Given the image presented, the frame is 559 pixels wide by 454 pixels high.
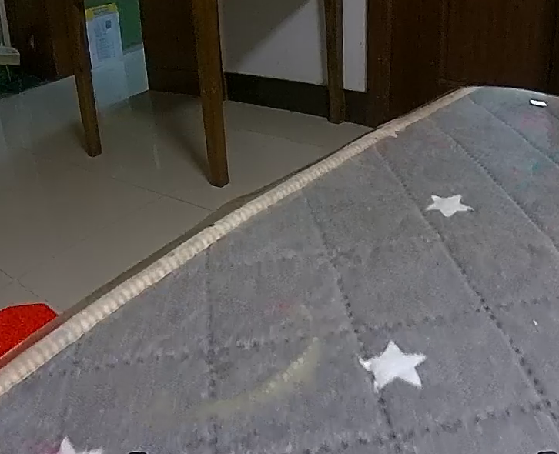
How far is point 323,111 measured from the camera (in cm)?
245.4

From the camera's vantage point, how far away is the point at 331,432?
0.520ft

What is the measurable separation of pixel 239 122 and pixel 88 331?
7.507 feet

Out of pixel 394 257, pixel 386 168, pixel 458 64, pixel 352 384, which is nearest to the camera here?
pixel 352 384

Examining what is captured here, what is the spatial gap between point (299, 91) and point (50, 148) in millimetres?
1103

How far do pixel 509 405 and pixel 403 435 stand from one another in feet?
0.116

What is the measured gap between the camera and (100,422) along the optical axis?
0.169m

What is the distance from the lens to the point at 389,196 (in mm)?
271

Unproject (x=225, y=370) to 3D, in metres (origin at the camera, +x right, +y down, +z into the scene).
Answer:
(-0.018, 0.047, 0.184)

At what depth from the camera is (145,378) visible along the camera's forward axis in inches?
7.23

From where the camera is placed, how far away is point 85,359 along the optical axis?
193 millimetres

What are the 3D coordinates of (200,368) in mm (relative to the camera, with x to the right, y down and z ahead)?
(-27, 46, 186)

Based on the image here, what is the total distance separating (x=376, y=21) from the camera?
2.169 metres

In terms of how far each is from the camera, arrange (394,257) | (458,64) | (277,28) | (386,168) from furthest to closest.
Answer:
(277,28) > (458,64) > (386,168) > (394,257)

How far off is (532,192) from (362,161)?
91mm

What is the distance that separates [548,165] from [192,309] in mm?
212

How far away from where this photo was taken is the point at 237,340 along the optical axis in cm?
19.5

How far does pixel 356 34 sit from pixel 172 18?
44.12 inches

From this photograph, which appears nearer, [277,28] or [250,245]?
[250,245]

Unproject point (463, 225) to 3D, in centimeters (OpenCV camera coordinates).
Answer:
(8.1, -0.2, 24.6)

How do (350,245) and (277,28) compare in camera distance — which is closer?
(350,245)

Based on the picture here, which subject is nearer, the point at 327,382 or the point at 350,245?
the point at 327,382

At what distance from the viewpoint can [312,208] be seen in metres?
0.266
